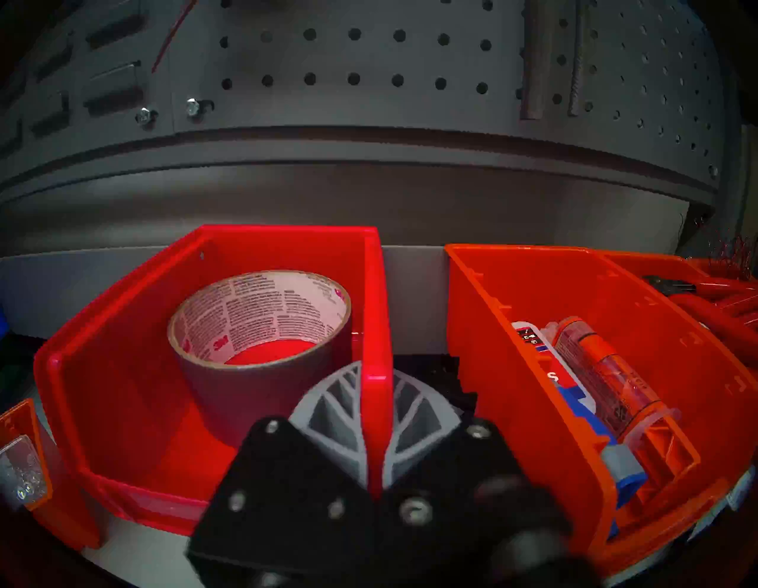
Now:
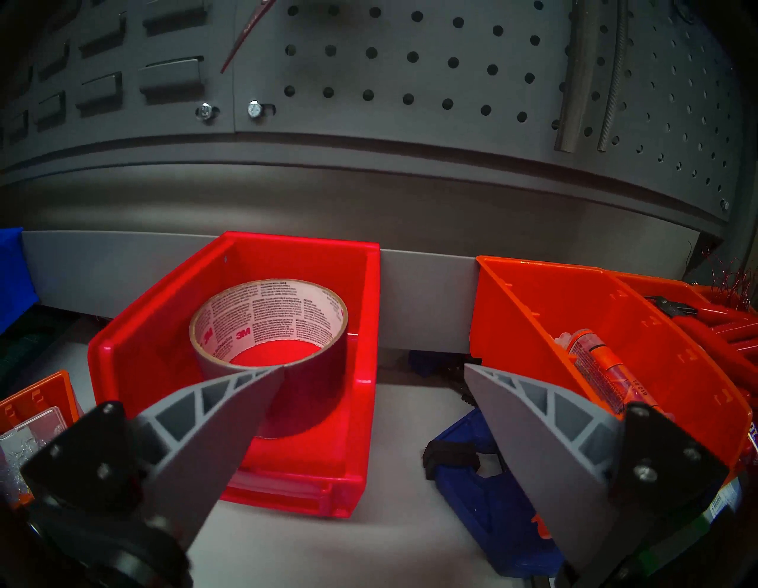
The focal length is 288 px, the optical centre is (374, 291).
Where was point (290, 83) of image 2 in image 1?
[227, 75]
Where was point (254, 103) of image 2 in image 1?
[191, 101]
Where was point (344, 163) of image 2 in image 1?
[292, 155]
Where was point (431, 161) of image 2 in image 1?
[387, 145]
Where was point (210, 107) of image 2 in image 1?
[148, 111]
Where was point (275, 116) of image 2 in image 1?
[214, 112]
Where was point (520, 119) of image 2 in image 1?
[480, 90]
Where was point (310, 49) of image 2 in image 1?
[245, 38]
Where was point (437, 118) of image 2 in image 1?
[388, 97]
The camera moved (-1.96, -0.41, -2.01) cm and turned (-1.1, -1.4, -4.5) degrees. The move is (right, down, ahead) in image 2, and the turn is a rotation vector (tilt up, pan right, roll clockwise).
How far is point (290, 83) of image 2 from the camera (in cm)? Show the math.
Match in image 1: (227, 75)
Lens distortion: too large to triangulate
Depth ≈ 16.8 cm
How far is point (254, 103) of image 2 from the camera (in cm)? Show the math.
Match in image 1: (191, 101)
Lens distortion: too large to triangulate
Depth ≈ 17.2 cm
